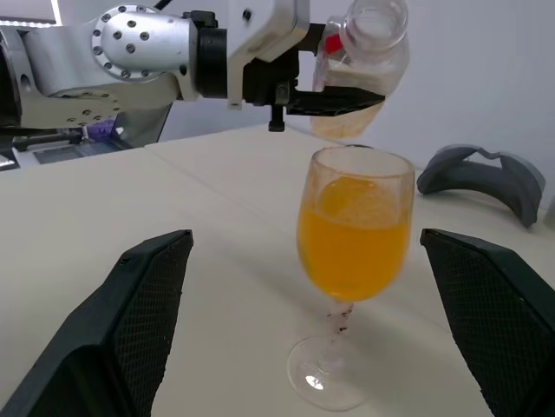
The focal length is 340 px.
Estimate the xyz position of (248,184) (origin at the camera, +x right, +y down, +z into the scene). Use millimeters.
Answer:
(-43, -39, 558)

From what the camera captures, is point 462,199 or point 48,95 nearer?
point 48,95

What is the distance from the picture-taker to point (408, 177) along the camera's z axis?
184 mm

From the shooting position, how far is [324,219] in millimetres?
182

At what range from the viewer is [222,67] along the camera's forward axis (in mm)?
226

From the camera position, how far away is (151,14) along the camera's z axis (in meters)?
0.22

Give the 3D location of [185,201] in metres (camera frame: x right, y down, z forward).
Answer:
(-0.131, -0.010, 0.496)

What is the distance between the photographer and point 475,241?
85 mm

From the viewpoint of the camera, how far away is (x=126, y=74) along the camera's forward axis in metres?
0.22

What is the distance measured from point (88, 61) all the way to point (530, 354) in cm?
25.9

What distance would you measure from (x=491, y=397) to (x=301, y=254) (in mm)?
141

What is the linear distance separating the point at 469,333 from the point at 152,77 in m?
0.22

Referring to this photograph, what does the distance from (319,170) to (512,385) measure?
0.430 ft

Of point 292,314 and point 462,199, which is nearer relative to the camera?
point 292,314

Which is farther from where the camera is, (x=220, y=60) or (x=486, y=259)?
(x=220, y=60)

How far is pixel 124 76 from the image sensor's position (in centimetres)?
22.0

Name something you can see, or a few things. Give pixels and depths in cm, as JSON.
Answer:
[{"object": "bottle", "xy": [365, 62], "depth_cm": 22.4}, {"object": "orange drink", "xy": [350, 247], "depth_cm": 18.0}]

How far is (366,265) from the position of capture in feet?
0.60
